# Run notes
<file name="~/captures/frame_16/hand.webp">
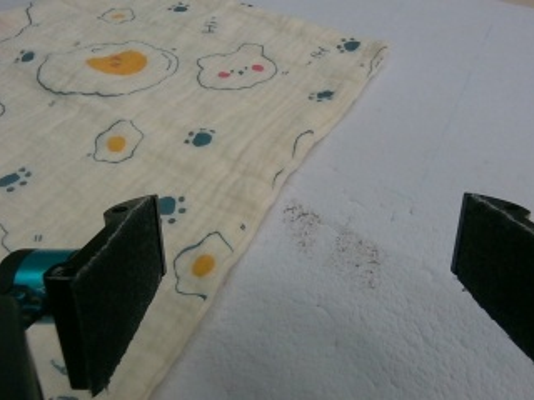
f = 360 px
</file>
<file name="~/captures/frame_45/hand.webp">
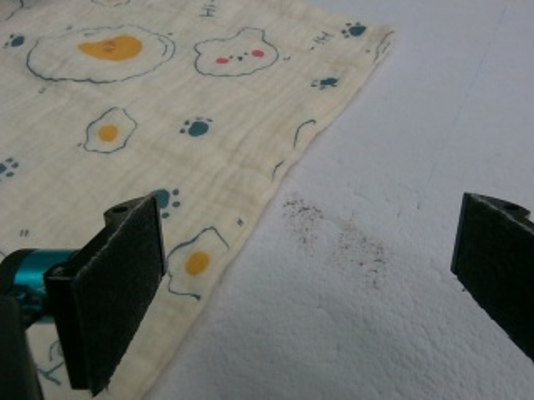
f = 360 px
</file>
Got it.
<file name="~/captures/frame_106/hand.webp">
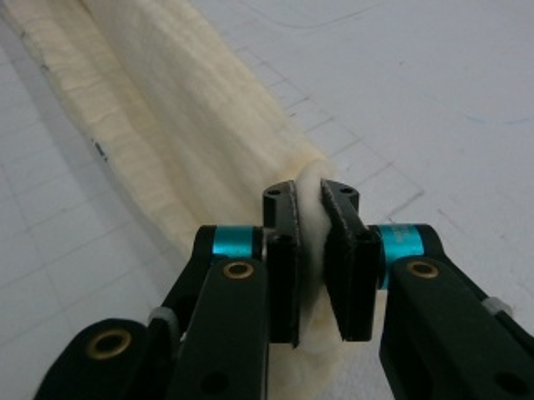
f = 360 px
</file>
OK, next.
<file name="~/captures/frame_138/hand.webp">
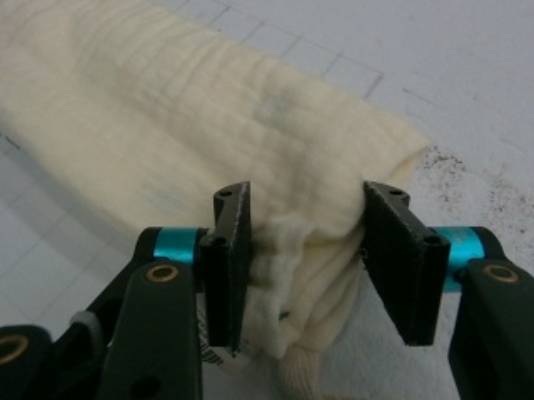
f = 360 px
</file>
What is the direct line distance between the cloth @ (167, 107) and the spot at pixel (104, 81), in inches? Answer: 1.3 inches
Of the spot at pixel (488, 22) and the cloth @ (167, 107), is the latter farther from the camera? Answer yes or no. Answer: No
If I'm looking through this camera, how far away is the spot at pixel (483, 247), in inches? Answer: 2.8 inches
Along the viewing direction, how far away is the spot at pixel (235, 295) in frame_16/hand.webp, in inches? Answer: 5.5 inches
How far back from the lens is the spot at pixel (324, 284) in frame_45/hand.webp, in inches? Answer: 5.3 inches
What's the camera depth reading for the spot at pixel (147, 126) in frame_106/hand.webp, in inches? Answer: 6.4 inches
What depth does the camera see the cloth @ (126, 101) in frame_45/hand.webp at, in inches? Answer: 8.0 inches
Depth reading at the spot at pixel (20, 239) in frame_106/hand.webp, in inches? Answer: 5.3 inches
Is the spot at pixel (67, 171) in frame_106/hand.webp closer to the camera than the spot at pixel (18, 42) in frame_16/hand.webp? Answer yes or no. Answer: Yes
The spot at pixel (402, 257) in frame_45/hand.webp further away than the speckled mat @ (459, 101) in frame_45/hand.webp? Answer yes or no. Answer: No
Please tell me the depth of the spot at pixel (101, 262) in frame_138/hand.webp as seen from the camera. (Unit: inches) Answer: 4.3 inches
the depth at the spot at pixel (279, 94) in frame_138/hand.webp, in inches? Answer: 4.4 inches
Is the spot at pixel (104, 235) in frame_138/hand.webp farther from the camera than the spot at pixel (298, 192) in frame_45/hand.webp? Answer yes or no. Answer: No
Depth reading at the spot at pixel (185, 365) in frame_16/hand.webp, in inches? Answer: 4.9 inches
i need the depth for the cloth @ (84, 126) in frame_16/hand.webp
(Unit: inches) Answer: 8.1 inches
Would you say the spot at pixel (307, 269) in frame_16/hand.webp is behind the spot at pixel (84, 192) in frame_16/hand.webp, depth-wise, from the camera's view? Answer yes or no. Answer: No
